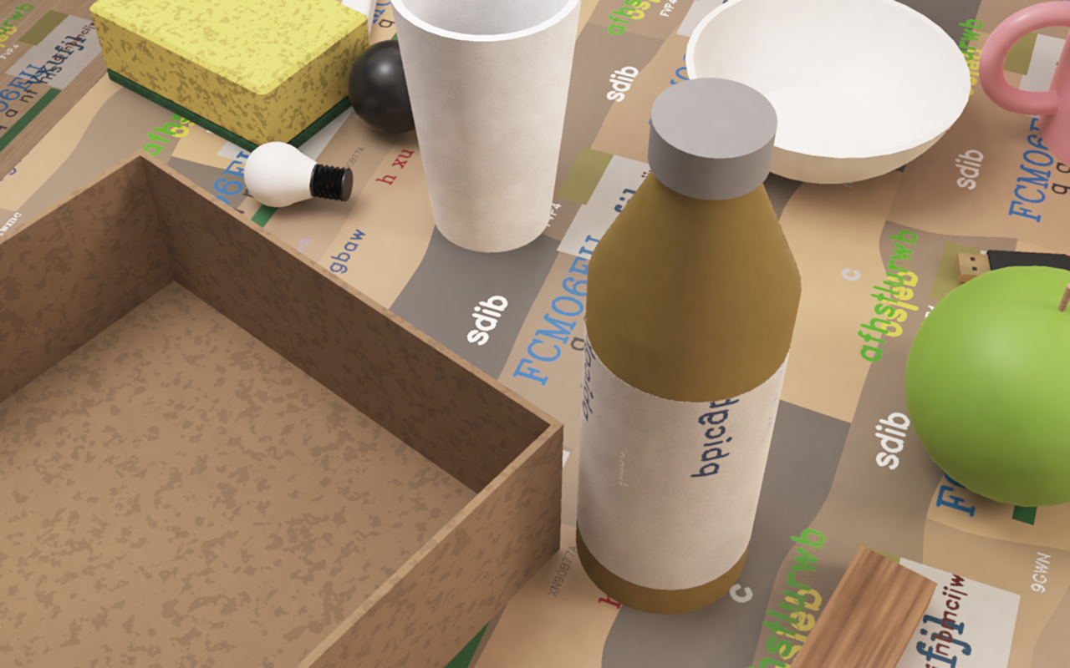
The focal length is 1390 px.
From this vantage point, how far off is the bowl located at (838, 80) in m?
about 0.62 m
What's the camera depth reading for the surface at (804, 326) in m?
about 0.53 m
Report the depth value at the ball located at (381, 88). Give it in m.
about 0.57 m
Determine the distance from the sponge located at (236, 62) to the bowl located at (838, 80). Give it in m.
about 0.26 m
